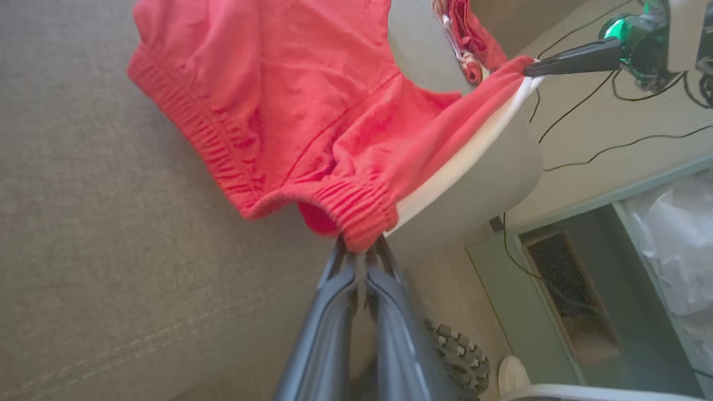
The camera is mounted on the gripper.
### Next: point x=172, y=58 or the shorts at x=280, y=96, which is closer to the camera? Use a full sentence.
Of point x=172, y=58 and the shorts at x=280, y=96, the camera is closer to point x=172, y=58.

### Verify: point x=79, y=329 has smaller depth from the camera than point x=220, y=330. Return a boolean.
true

### Quick one: depth of point x=92, y=223 (m)? Use a full sentence.
Point x=92, y=223 lies at roughly 0.13 metres from the camera.

